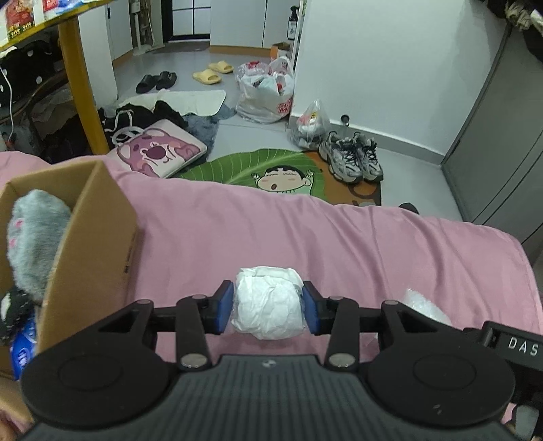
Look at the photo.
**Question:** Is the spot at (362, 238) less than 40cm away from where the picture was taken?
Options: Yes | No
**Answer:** Yes

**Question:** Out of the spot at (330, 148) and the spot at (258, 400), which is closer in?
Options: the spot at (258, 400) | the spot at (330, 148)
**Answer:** the spot at (258, 400)

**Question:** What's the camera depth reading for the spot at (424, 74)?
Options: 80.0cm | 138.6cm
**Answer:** 80.0cm

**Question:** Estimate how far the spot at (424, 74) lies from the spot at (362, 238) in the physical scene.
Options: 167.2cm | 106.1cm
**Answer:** 106.1cm

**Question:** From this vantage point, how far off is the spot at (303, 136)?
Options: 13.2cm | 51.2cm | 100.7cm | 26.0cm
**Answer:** 100.7cm

